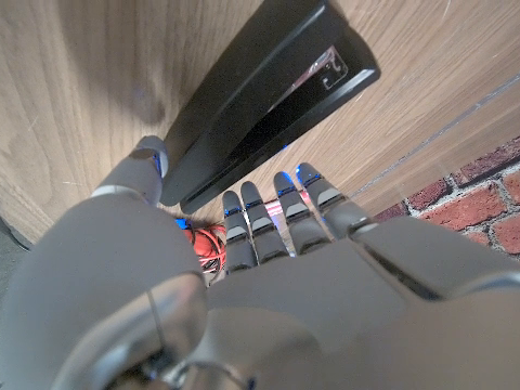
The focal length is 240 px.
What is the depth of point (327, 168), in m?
0.29
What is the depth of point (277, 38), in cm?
10.1
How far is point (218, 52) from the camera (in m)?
0.12
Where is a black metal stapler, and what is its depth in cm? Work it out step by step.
Position in the image: (263, 101)
Opposite edges: (216, 60), (282, 148)
Span in the image = √((282 - 216)² + (148 - 60)²) = 110 px
Real span ≈ 5.9 cm
Depth = focal length · real span / span in the image = 240 · 5.9 / 110 = 12.9 cm
